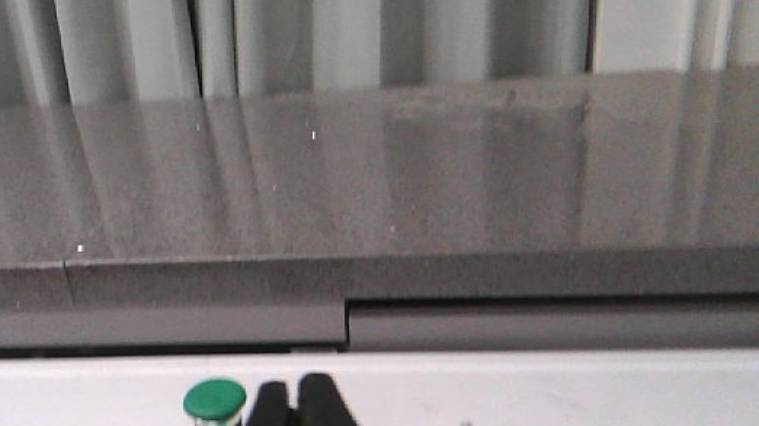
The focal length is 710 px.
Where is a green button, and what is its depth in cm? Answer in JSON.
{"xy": [214, 399], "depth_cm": 43.4}
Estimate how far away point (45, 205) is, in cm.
71.6
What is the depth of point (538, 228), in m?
0.567
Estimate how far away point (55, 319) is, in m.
0.615
